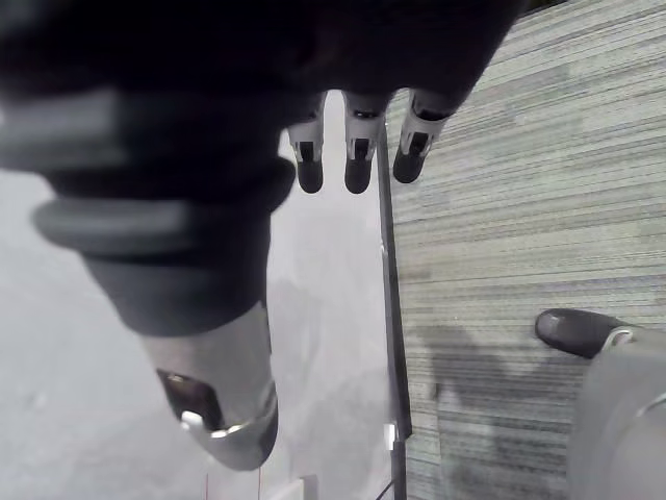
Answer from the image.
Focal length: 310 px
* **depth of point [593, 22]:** 0.54 m.
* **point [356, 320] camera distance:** 0.49 m.
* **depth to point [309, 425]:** 0.36 m.
